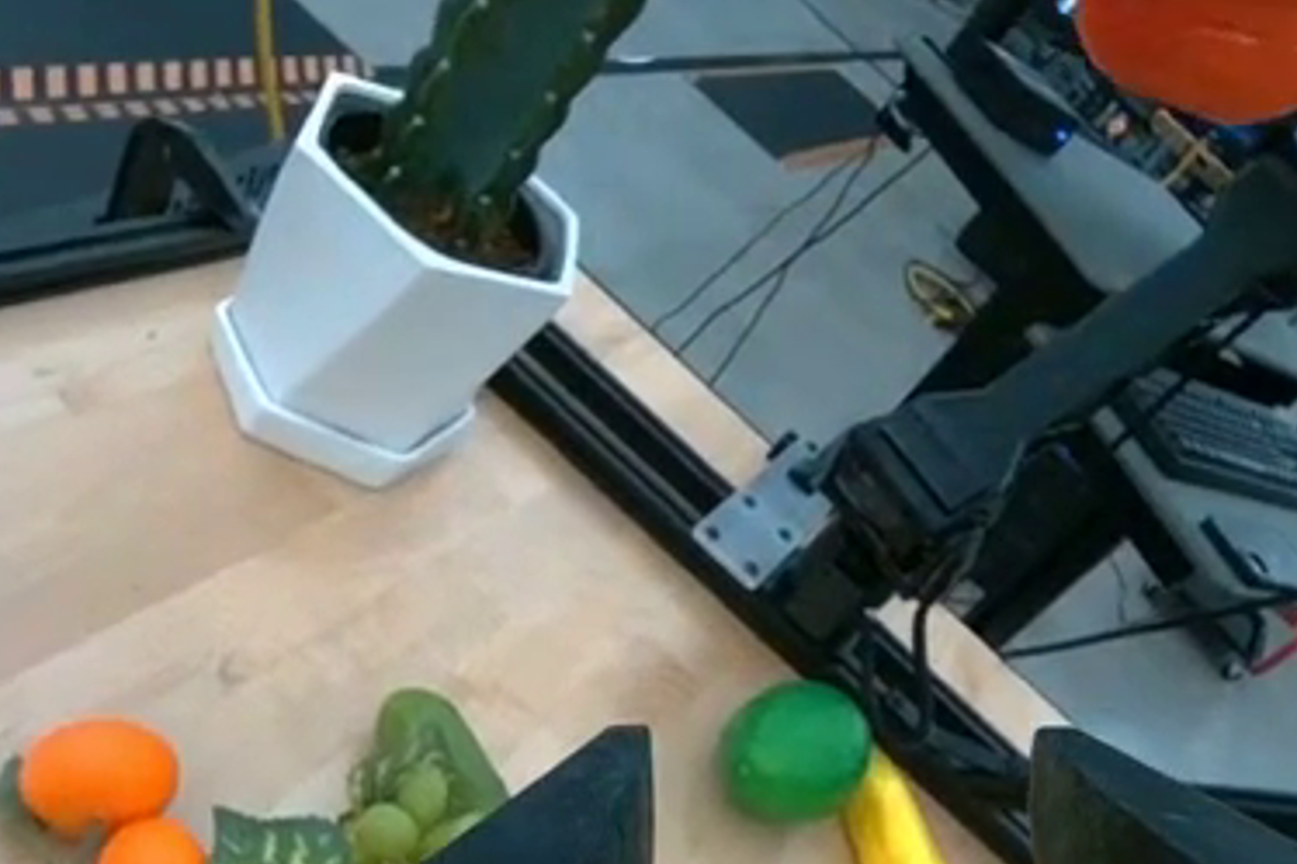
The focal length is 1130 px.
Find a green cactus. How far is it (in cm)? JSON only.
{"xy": [483, 154], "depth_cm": 47.0}
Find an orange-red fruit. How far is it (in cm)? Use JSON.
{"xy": [95, 778], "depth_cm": 35.1}
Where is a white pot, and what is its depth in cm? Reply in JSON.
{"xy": [372, 327], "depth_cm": 47.8}
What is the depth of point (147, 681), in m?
0.421
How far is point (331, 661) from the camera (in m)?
0.477
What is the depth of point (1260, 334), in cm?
136.9
